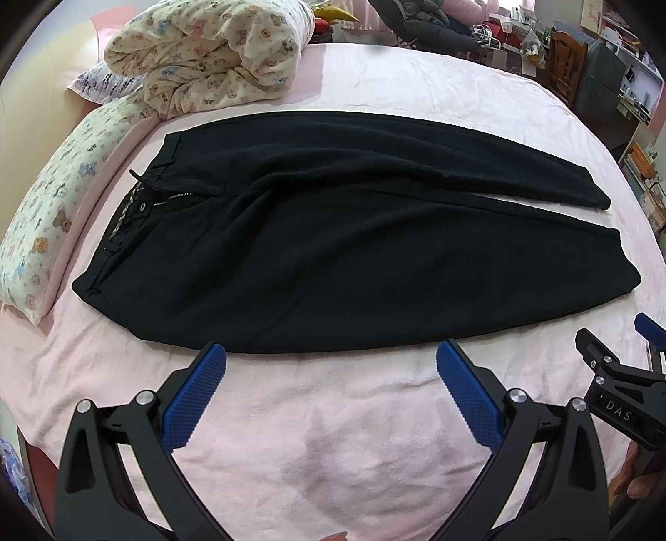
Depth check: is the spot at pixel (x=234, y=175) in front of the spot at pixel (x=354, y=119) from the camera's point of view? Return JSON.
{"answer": true}
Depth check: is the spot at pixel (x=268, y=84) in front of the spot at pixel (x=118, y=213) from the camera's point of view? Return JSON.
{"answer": false}
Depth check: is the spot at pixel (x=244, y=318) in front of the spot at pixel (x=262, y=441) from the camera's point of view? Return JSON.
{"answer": false}
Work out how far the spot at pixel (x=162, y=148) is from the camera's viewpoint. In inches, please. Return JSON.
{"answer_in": 15.1}
